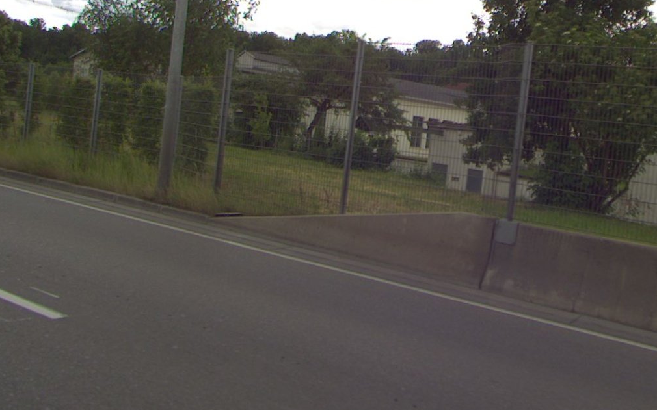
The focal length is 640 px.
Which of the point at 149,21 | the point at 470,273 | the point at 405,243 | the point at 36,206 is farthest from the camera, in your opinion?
the point at 149,21

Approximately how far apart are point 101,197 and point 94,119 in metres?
3.29

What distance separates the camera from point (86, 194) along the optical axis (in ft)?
38.5

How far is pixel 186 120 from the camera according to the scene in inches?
565

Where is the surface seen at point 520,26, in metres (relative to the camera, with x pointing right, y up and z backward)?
(5.06, 4.53, -16.22)

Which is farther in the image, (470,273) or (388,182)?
(388,182)

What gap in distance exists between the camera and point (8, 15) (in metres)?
68.6

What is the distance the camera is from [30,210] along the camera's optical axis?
9.71m

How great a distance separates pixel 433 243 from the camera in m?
7.97

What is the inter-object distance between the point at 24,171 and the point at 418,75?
27.6 ft

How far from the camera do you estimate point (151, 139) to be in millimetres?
15309

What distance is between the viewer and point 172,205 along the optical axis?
10.8 metres

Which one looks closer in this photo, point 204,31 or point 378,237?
point 378,237

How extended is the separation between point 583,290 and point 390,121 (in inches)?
820

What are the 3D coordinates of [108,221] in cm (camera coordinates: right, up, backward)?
(-299, -20, -952)

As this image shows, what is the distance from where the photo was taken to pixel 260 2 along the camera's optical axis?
152 feet

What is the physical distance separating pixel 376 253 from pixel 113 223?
369 centimetres

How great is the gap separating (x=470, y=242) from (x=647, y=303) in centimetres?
214

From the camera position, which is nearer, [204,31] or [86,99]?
[86,99]

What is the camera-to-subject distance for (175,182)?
36.8ft

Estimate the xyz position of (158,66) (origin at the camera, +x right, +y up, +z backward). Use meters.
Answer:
(-11.66, 9.37, -46.51)

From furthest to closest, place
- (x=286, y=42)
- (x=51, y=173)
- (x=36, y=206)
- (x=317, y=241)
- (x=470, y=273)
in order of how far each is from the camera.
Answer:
1. (x=286, y=42)
2. (x=51, y=173)
3. (x=36, y=206)
4. (x=317, y=241)
5. (x=470, y=273)

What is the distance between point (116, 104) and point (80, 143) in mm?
1504
